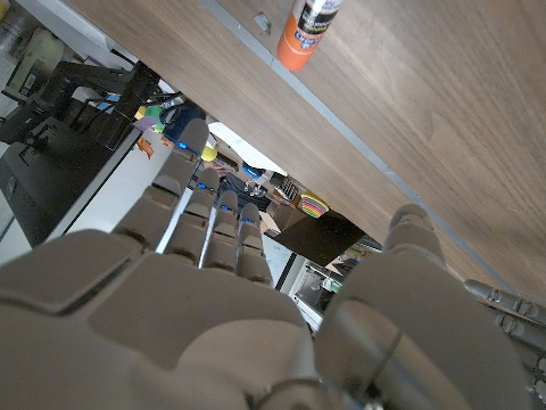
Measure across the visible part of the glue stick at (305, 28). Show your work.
Actual size ≈ 2.4 cm
Edges: (288, 18), (320, 38)
Apparent size = √((320 - 288)² + (38 - 18)²) = 38 px
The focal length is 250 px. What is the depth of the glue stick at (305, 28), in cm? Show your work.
Distance = focal length × actual size / apparent size = 250 × 2.4 / 38 = 15.8 cm
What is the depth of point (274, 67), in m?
0.257
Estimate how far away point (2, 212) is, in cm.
156.6
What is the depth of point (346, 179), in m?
0.412
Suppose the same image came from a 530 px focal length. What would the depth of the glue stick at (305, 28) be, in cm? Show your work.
Distance = focal length × actual size / apparent size = 530 × 2.4 / 38 = 33.5 cm
